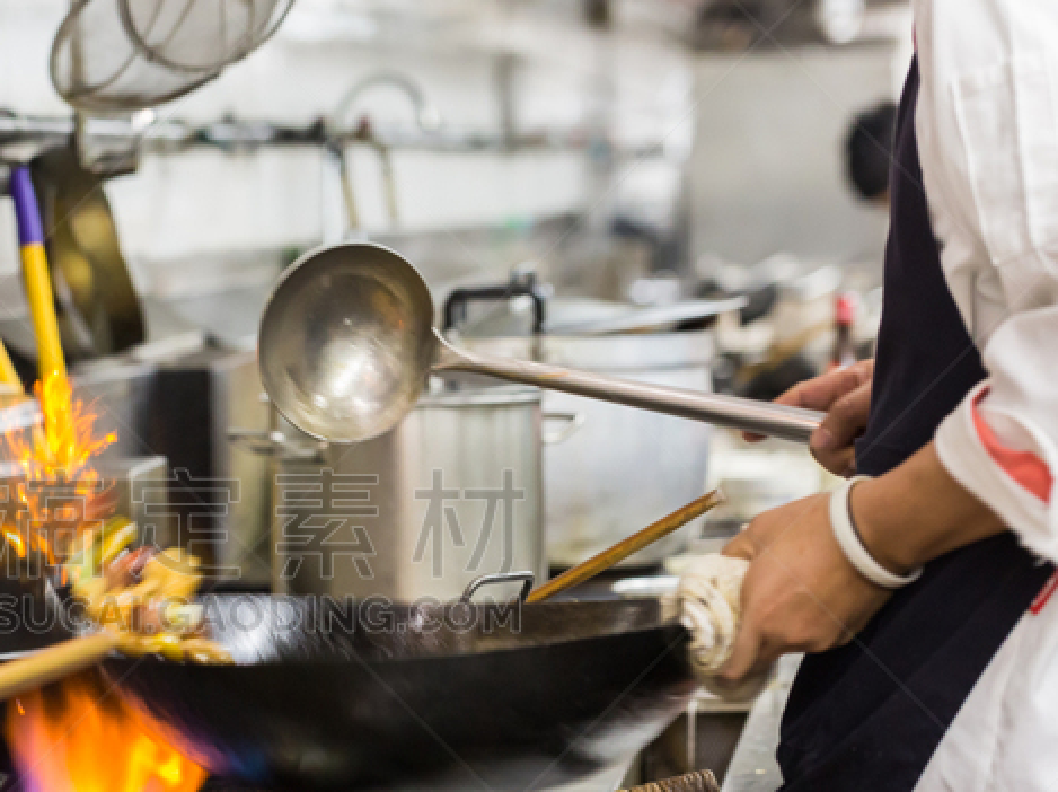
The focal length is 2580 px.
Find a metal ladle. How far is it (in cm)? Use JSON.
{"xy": [395, 348], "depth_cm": 160.8}
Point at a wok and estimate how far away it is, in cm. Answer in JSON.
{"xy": [398, 689], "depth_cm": 131.5}
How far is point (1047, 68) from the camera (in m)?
1.097
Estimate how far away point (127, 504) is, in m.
1.879
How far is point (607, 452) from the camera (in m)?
2.128
